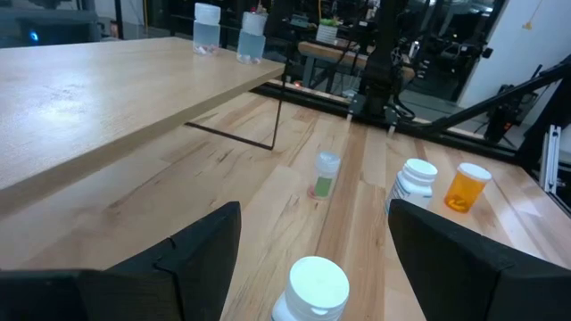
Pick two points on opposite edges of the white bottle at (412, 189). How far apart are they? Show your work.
Real size ≈ 4.8 cm
Edge pixels: (394, 182), (431, 197)
Size in pixels = sqrt((431 - 394)^2 + (197 - 182)^2) = 40 px
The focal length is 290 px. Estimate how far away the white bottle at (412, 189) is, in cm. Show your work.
Distance = focal length * real size / size in pixels = 290 * 4.8 / 40 = 34.8 cm
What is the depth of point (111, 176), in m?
0.37
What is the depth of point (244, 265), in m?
0.29
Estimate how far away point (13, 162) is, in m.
0.13
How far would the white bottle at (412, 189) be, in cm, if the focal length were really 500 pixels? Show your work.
Distance = focal length * real size / size in pixels = 500 * 4.8 / 40 = 60.0 cm
